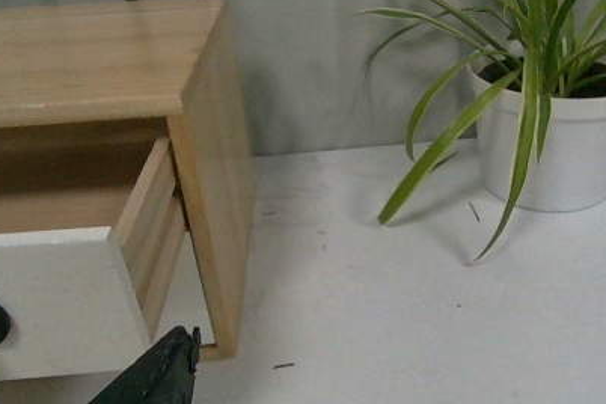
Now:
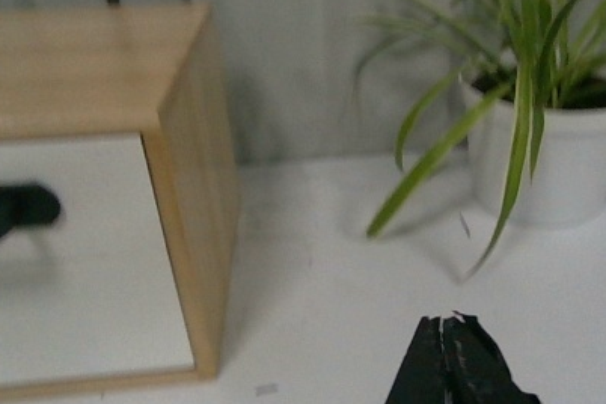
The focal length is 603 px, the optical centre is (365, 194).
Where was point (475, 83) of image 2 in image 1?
[483, 72]
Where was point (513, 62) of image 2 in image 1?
[520, 51]
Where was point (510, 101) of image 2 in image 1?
[517, 89]
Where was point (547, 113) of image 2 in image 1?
[554, 101]
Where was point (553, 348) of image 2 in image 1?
[561, 327]
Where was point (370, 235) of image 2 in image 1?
[381, 222]
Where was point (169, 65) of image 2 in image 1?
[189, 55]
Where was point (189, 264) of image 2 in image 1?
[210, 244]
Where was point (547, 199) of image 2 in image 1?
[555, 185]
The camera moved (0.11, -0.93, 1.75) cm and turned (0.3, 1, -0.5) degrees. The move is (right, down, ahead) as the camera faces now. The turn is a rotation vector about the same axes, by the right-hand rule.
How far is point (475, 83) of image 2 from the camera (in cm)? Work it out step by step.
In image 1: (483, 72)
Lens distortion: small
With the camera's turn undone = (483, 72) rotated by (-0.3, -1, 0.5) degrees = (473, 77)
Shift in y = 77 - 83 = -6 px, too small to triangulate
Estimated depth ≈ 62.5 cm
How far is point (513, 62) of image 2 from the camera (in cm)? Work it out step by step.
In image 1: (520, 51)
Lens distortion: small
With the camera's turn undone = (520, 51) rotated by (-0.3, -1, 0.5) degrees = (510, 56)
Shift in y = 56 - 62 = -6 px, too small to triangulate
Estimated depth ≈ 60.1 cm
